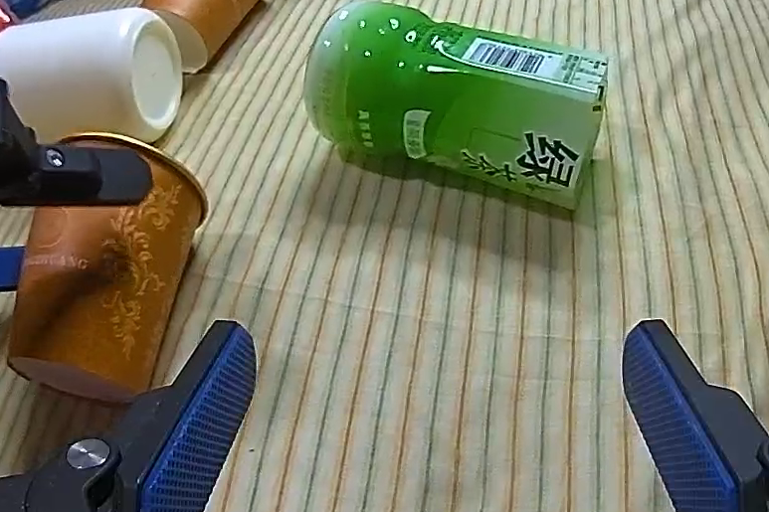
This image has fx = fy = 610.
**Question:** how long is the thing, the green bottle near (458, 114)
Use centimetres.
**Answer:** 12

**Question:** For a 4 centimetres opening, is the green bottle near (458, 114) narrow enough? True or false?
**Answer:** False.

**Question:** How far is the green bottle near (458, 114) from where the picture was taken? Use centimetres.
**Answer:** 23

